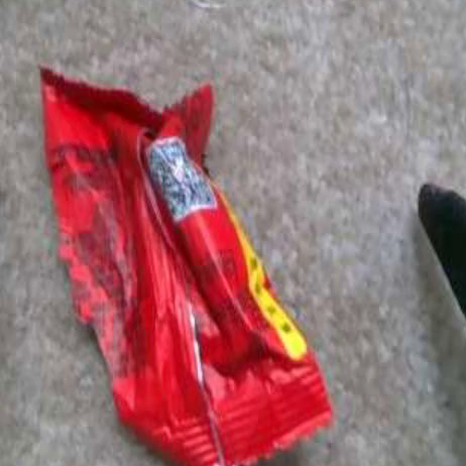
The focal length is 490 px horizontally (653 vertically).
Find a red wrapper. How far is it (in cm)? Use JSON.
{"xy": [217, 381], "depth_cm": 10.0}
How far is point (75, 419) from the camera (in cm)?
11.3
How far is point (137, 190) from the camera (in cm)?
11.4
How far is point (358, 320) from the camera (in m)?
0.127
